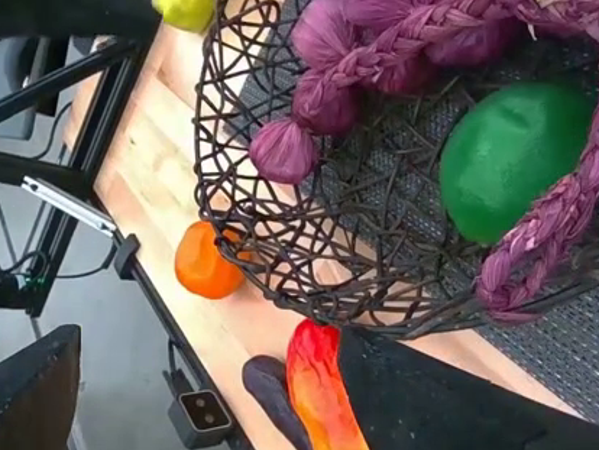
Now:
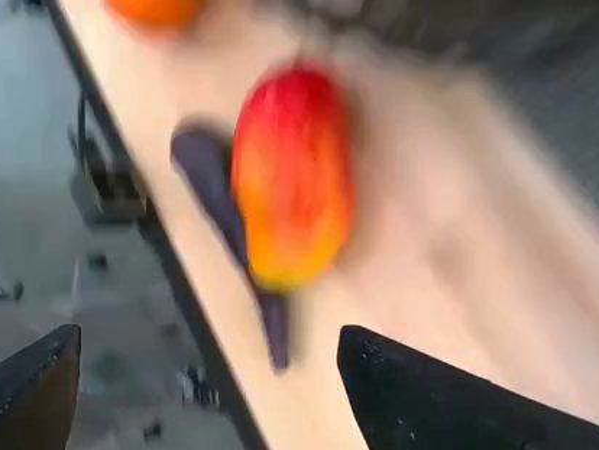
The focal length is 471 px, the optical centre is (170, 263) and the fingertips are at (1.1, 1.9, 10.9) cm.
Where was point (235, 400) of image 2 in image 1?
out of view
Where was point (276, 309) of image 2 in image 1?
out of view
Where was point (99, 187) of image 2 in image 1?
[192, 413]
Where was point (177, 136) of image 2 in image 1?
[246, 370]
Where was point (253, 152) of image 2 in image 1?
[302, 380]
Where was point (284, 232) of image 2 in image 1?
[338, 439]
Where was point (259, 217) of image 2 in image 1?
[318, 429]
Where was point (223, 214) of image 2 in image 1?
[291, 427]
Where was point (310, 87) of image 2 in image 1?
[330, 334]
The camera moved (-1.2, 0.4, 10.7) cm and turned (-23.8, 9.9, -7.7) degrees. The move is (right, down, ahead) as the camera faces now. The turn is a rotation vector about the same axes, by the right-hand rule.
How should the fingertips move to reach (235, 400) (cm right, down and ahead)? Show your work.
In image 1: out of view, so can't triangulate
Depth ~ 33.3 cm
Right of the camera = (x - centre x) * depth / focal length = (235 - 170) * 33.3 / 471 = 4.6 cm
Down from the camera = (y - centre y) * depth / focal length = (400 - 263) * 33.3 / 471 = 9.7 cm
From the fingertips = (right, down, depth) - fingertips = (4.6, 9.7, 33.3) - (1.1, 1.9, 10.9) = (3.5, 7.8, 22.4) cm
Between the fingers? no
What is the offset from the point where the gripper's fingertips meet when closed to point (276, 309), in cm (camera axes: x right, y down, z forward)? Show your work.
In image 1: out of view, so can't triangulate
Depth ~ 28.5 cm
Right of the camera = (x - centre x) * depth / focal length = (276 - 170) * 28.5 / 471 = 6.4 cm
Down from the camera = (y - centre y) * depth / focal length = (309 - 263) * 28.5 / 471 = 2.8 cm
From the fingertips = (right, down, depth) - fingertips = (6.4, 2.8, 28.5) - (1.1, 1.9, 10.9) = (5.3, 0.9, 17.6) cm
Between the fingers? no
